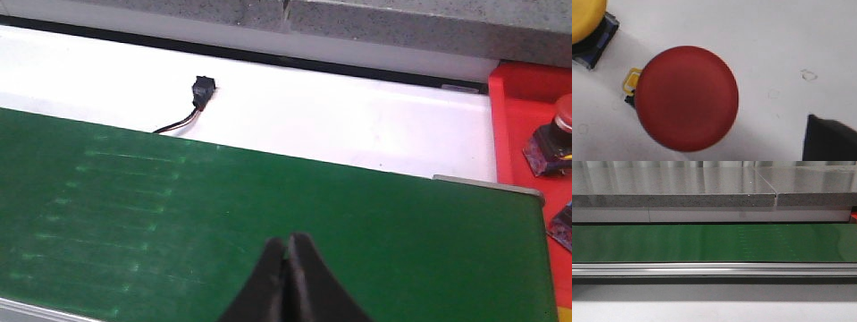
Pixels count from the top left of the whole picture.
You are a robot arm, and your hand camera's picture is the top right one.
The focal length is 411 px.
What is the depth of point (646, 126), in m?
0.148
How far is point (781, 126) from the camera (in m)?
0.226
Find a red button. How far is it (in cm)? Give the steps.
Pixel: (688, 96)
Endpoints: (657, 55), (716, 143)
Span in pixels = sqrt((716 - 657)^2 + (143 - 55)^2) = 106 px
Actual span ≈ 3.8 cm
Depth = focal length * actual span / span in pixels = 411 * 3.8 / 106 = 14.7 cm
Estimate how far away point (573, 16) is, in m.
0.150
